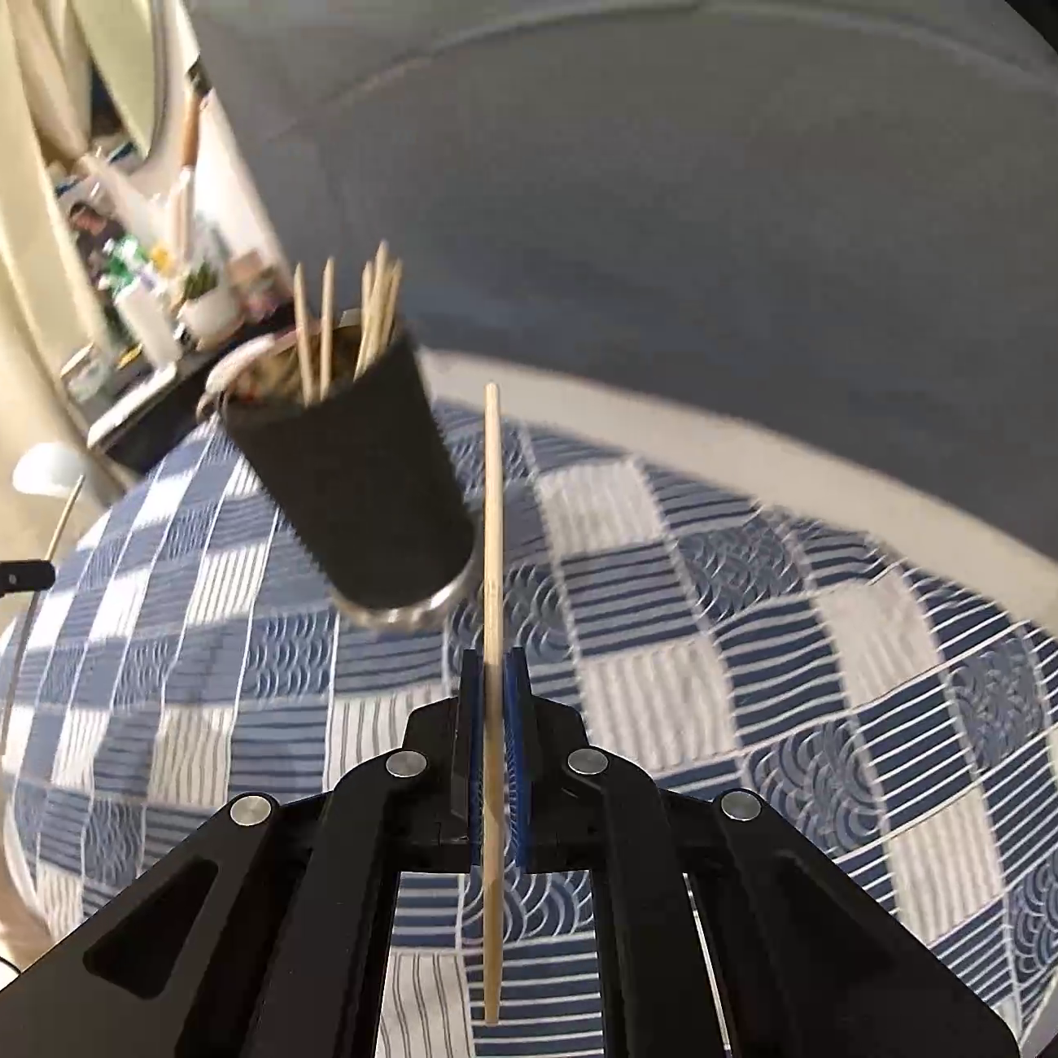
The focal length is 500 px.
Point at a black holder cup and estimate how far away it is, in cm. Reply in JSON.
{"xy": [354, 468], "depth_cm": 22.5}
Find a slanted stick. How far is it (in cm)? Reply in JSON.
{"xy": [490, 608], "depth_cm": 13.6}
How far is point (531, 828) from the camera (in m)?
0.07
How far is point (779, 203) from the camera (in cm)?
20.1
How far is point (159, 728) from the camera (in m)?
0.29
